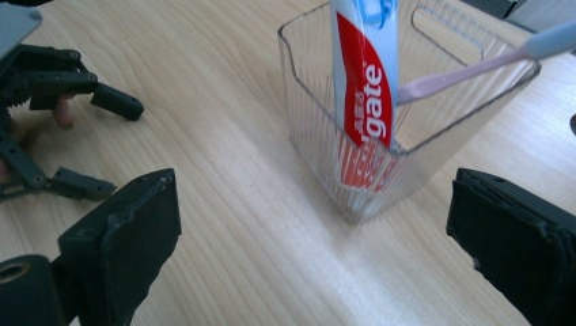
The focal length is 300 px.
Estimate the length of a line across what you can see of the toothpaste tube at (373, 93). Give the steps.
True size ~ 3.8 cm
Edges: (334, 93), (396, 93)
Apparent size = 396 - 334 = 62 px
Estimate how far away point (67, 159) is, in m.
0.26
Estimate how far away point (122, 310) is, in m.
0.06
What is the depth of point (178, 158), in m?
0.26
